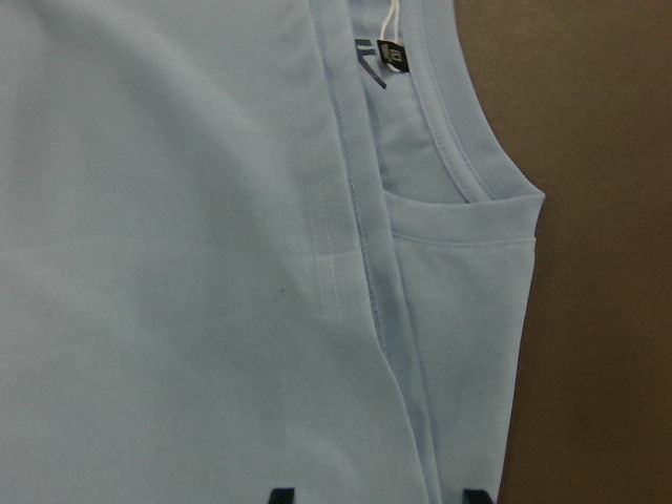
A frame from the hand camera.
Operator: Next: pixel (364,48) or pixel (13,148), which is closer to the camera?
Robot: Pixel (364,48).
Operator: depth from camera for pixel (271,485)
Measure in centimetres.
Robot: 19.7 cm.
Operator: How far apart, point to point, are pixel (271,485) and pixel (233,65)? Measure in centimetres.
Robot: 20.2 cm.
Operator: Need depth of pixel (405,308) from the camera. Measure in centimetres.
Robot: 20.2 cm.
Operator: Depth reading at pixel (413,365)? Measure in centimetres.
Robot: 19.5 cm.
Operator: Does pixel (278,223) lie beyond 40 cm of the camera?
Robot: No.
